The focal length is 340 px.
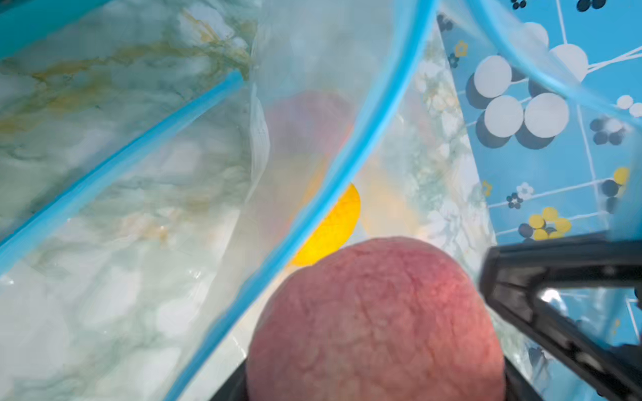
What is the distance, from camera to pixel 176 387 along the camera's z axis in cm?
27.1

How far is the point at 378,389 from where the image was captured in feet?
0.249

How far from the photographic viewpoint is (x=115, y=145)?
0.283m

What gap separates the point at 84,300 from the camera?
25.6 centimetres

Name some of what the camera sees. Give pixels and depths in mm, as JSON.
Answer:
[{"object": "pink-red peach", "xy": [375, 367], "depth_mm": 77}]

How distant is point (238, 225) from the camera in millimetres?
330

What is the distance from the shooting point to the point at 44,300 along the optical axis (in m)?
0.245

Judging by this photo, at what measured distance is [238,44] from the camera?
14.37 inches

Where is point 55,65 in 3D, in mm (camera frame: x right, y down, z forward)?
(-187, -92, 269)

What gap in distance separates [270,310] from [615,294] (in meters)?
0.102

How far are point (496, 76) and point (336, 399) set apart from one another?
70.6cm

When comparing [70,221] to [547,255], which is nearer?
[547,255]

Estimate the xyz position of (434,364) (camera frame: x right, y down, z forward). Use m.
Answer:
(0.026, 0.035, 0.076)

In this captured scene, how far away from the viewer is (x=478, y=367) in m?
0.077

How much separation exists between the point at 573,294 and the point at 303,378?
0.277 feet

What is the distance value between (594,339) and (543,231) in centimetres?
61.8

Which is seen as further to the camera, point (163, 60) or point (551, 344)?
point (163, 60)

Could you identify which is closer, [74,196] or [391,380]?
[391,380]
